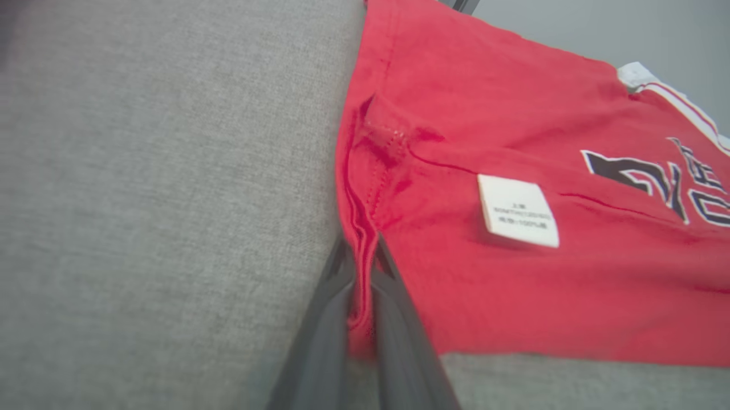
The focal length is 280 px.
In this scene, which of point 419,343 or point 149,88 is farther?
point 149,88

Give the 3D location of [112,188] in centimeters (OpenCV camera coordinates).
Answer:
(-7.9, -0.9, 8.5)

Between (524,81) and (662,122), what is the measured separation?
0.421 feet

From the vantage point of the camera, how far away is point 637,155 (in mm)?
160

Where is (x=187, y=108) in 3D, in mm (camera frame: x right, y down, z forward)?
(-68, -42, 105)

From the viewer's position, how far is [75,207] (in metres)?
0.079

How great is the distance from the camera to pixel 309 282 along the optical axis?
88mm

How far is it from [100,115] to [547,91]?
227 millimetres

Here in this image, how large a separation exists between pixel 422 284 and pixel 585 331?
0.067 m

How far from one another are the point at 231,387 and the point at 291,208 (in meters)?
0.055

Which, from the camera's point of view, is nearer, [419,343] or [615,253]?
[419,343]

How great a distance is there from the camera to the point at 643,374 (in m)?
0.106

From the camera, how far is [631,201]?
0.130 meters

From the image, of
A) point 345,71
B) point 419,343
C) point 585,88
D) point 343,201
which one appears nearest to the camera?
point 419,343

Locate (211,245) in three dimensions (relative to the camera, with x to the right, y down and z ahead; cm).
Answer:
(-4.7, 0.9, 8.5)

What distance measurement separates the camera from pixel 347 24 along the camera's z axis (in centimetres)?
16.8

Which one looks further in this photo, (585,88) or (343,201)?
(585,88)

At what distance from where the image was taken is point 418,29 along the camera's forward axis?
158 mm

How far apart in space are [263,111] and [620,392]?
0.177 metres

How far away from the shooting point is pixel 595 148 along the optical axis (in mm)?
158

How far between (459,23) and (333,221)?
0.167 metres

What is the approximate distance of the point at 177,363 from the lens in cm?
7.1

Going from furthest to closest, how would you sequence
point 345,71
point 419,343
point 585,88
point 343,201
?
point 585,88 → point 345,71 → point 343,201 → point 419,343
